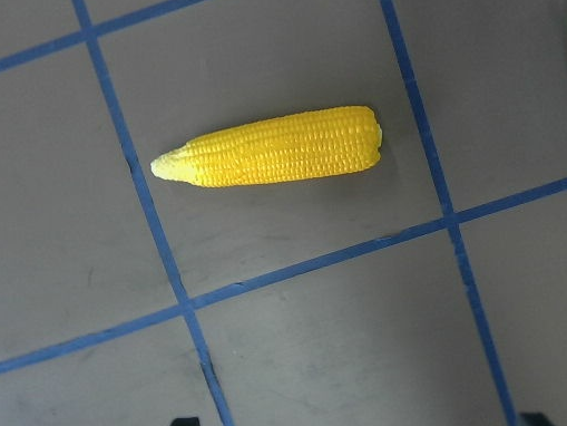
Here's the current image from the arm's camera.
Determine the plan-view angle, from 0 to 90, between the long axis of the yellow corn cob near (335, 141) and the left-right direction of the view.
Around 8°
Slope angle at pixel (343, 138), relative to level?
Around 3°
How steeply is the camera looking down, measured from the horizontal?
Around 85°
